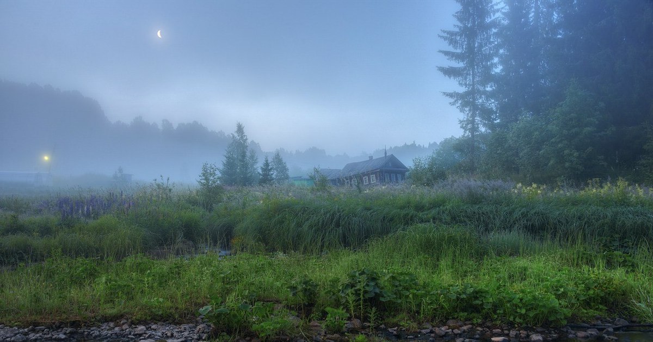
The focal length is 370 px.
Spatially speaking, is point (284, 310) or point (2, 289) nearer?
point (284, 310)

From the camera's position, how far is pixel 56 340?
3.18 meters

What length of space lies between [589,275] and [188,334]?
4165 mm

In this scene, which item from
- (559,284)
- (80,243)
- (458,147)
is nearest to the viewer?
(559,284)

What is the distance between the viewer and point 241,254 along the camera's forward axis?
5.77 m

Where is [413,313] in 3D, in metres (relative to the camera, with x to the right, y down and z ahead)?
(0.85, 1.39, 3.62)

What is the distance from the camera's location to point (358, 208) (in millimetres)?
7863

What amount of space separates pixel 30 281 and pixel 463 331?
4644 millimetres

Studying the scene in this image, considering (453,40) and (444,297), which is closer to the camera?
(444,297)

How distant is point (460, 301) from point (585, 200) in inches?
250

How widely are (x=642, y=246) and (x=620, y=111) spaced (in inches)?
700

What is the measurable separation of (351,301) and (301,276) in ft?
2.60

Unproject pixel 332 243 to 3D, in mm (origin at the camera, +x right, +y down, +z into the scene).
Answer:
(109, 1387, 7090)

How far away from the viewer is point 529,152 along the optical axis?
61.2 ft

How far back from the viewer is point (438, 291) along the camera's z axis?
368 cm

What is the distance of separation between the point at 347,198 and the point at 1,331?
7282 millimetres

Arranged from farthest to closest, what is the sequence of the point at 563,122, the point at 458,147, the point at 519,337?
the point at 458,147 → the point at 563,122 → the point at 519,337

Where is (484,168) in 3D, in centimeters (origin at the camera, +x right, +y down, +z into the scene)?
(891, -17, 2100)

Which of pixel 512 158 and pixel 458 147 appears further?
pixel 458 147

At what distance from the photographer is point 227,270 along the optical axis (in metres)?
4.31

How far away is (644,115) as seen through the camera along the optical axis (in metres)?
19.1

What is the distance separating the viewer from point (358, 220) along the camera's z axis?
7.42 meters

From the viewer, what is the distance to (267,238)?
7.67 metres
